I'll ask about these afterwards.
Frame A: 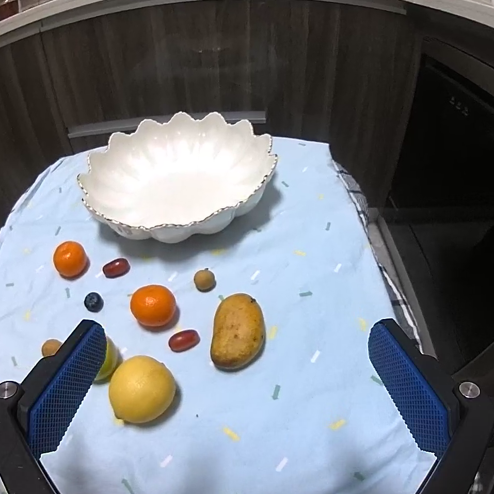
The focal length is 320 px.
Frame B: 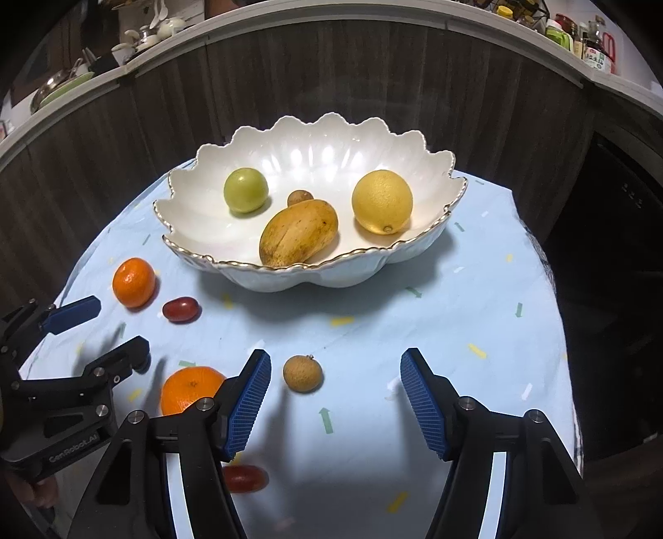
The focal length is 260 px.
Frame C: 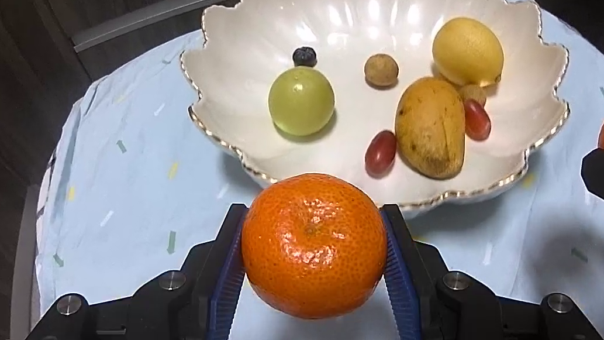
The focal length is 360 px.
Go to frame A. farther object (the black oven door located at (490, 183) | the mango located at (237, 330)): the black oven door
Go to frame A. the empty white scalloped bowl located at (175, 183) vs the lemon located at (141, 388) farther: the empty white scalloped bowl
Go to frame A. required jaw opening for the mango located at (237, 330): 4.9 centimeters
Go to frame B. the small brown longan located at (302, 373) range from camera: 13.9 centimeters
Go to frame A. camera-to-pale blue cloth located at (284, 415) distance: 24.2 centimeters
